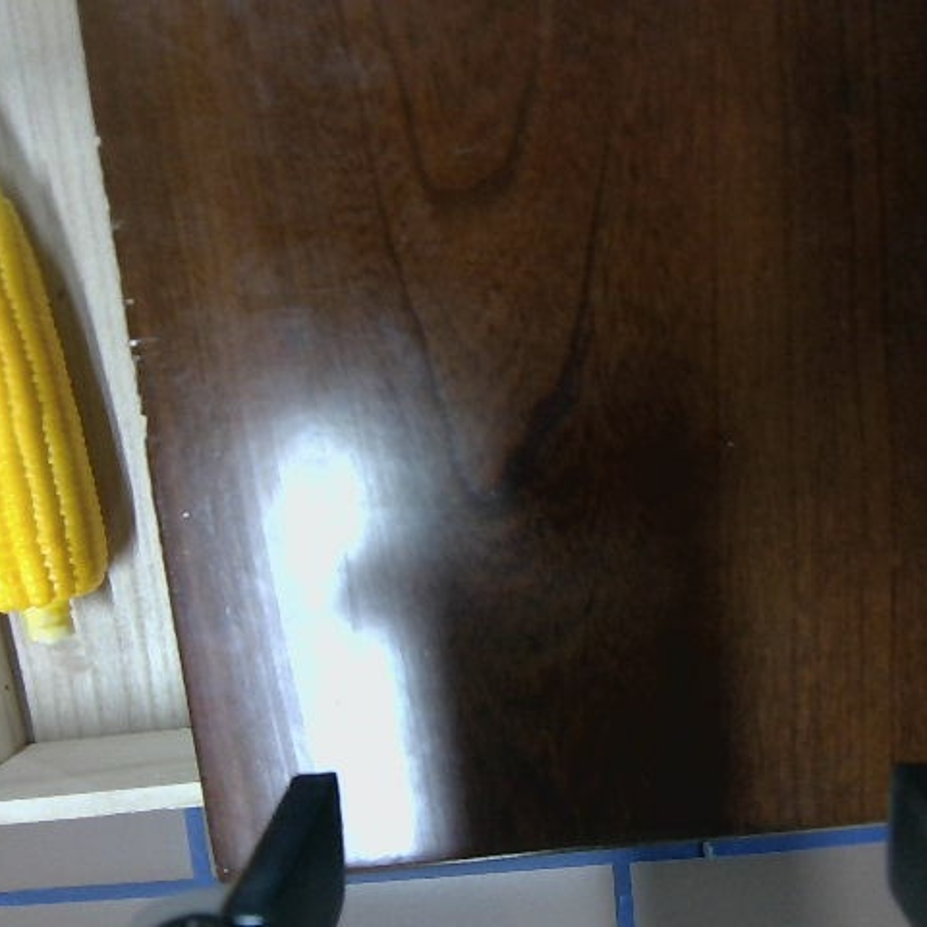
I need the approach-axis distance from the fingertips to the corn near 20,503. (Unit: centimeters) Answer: Estimated 17.2 centimeters.
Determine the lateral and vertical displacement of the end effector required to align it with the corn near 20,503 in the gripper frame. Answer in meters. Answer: It's 0.205 meters left and 0.025 meters up in the gripper's frame.
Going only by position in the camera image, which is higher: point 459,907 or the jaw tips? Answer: In the camera image, the jaw tips appear higher than point 459,907.
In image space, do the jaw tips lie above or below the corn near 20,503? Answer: In the photo, the jaw tips are below the corn near 20,503.
